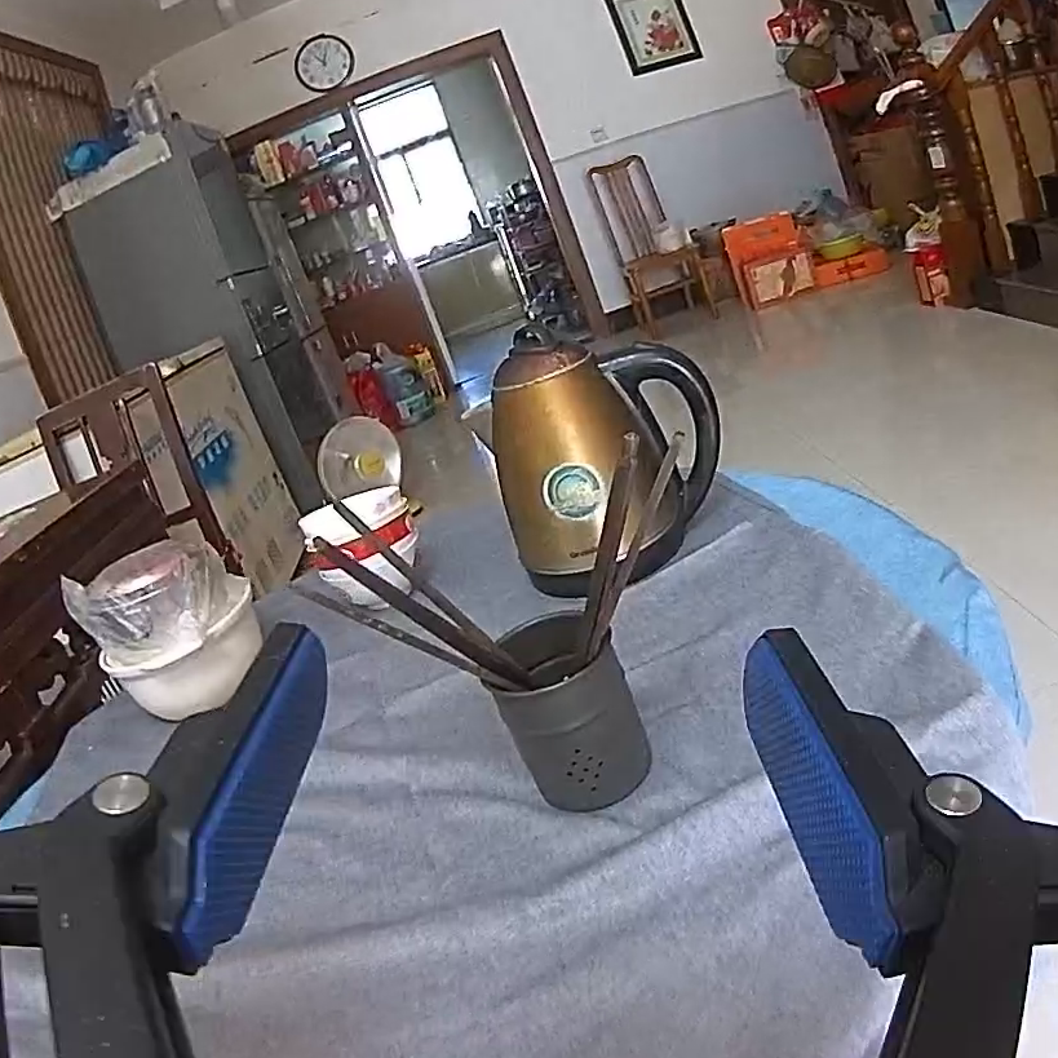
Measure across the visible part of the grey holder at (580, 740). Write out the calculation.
Real size: about 7.2 cm
Edges: (514, 741), (627, 684)
Apparent size = sqrt((627 - 514)^2 + (741 - 684)^2) = 127 px
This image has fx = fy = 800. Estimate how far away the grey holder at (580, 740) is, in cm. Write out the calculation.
Distance = focal length * real size / apparent size = 800 * 7.2 / 127 = 45.4 cm
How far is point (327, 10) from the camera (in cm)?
433.2
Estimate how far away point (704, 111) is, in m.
4.635
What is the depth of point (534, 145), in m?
4.653
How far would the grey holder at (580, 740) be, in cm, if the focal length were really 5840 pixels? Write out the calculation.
Distance = focal length * real size / apparent size = 5840 * 7.2 / 127 = 331.1 cm
